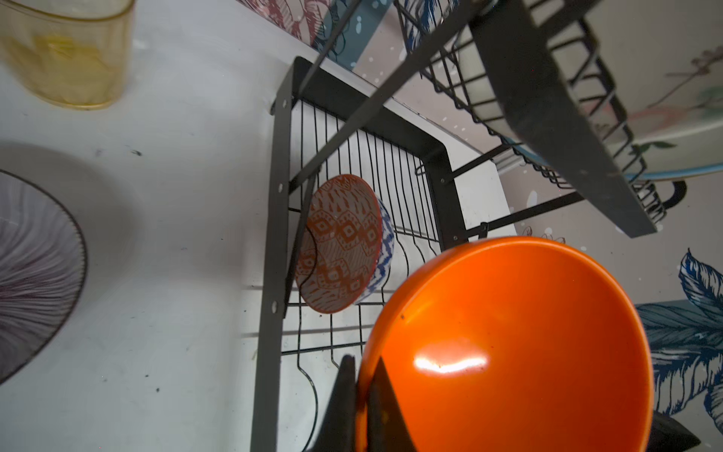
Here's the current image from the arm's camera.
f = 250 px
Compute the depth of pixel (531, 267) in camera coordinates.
~107 mm
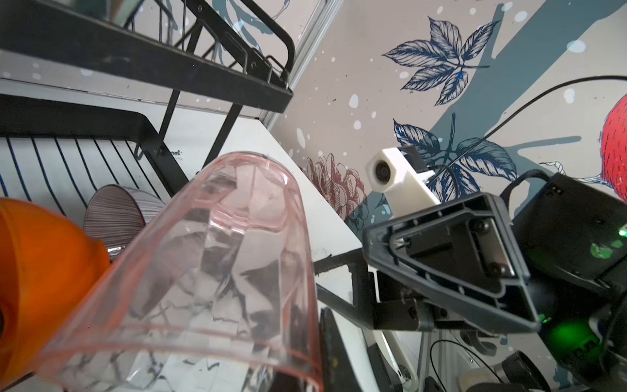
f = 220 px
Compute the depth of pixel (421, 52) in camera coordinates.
~511 mm
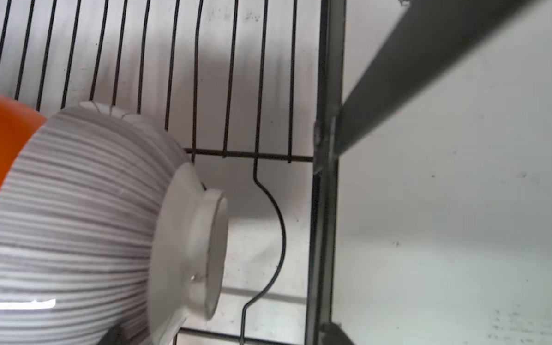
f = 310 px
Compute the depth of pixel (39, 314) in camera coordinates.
~73 mm
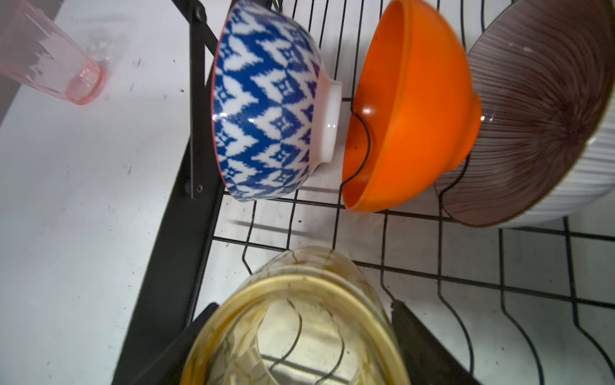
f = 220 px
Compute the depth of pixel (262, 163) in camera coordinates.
~111 mm
